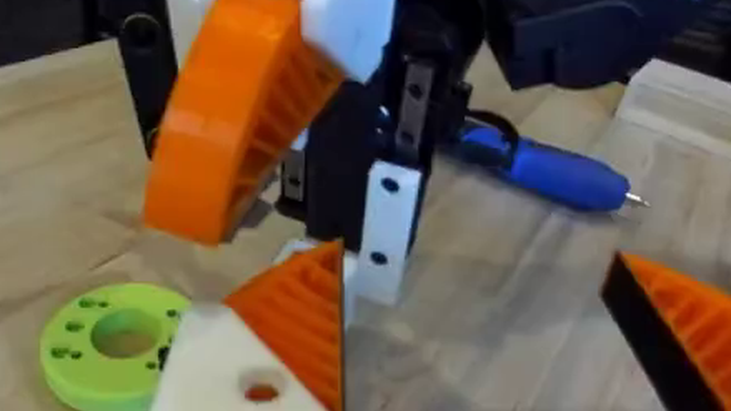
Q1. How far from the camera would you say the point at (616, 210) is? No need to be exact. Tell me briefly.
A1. Close to 578 millimeters.

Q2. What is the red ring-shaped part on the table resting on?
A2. It's green, not red, and rests on a wooden surface.

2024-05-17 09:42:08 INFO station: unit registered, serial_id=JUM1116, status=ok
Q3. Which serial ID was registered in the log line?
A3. JUM1116

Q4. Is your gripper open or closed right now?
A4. My gripper is open, with a clear gap between its fingers.

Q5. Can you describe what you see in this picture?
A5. Orange ribbed gripper fingers, black and white mechanical parts, a bright green ring-shaped part and a blue pen-like tool with a metal tip are over or on a light wooden surface.

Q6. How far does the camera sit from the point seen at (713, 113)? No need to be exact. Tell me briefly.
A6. Maybe 732 millimeters.

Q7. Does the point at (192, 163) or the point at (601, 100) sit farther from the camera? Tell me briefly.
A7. the point at (601, 100)

